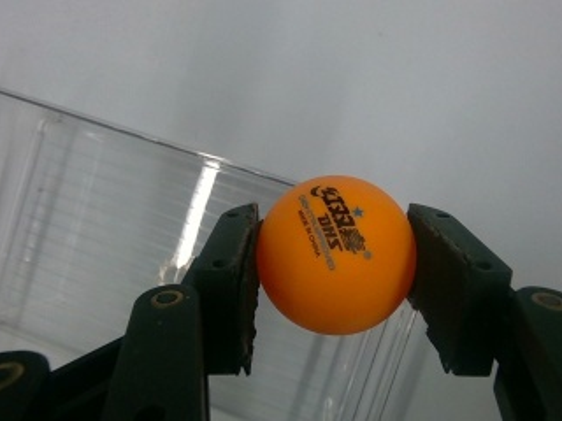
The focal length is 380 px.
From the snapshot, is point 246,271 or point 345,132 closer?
point 246,271

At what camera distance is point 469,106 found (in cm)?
22.3

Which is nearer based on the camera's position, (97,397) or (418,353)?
(97,397)

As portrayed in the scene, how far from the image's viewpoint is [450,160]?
0.226m

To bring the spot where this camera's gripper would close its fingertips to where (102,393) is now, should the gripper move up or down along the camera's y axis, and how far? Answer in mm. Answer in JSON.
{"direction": "down", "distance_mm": 21}

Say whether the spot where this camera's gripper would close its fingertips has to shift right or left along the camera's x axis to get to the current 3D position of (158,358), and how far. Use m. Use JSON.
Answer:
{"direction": "left", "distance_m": 0.032}

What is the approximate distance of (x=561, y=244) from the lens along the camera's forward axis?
0.216 meters

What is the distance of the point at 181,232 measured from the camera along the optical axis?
25.6cm

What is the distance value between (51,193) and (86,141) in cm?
4.5

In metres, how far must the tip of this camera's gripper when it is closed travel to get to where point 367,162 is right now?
0.133

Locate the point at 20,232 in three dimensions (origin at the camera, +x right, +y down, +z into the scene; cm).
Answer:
(-18.5, 1.6, 27.8)

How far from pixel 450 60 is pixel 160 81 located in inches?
7.31

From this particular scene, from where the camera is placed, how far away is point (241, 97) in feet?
0.813

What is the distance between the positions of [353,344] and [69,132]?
0.239 meters

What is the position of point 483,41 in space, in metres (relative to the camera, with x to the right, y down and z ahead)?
(0.122, -0.102, 0.221)

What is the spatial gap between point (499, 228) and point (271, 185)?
142 millimetres

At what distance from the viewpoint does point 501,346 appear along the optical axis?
0.067m

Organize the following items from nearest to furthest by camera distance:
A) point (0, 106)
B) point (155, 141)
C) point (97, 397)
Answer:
point (97, 397), point (155, 141), point (0, 106)

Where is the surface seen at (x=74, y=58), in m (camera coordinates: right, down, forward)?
(-0.142, -0.105, 0.268)

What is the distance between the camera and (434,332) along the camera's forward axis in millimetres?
77

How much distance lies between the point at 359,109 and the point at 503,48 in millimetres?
92

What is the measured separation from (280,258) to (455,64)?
0.209 m

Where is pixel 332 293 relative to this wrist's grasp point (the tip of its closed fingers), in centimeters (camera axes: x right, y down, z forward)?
(-0.6, 0.8, -4.4)

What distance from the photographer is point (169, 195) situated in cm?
25.7

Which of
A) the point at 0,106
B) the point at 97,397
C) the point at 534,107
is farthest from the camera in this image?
the point at 0,106

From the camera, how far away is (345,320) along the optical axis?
0.236ft

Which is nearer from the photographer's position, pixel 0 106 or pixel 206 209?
pixel 206 209
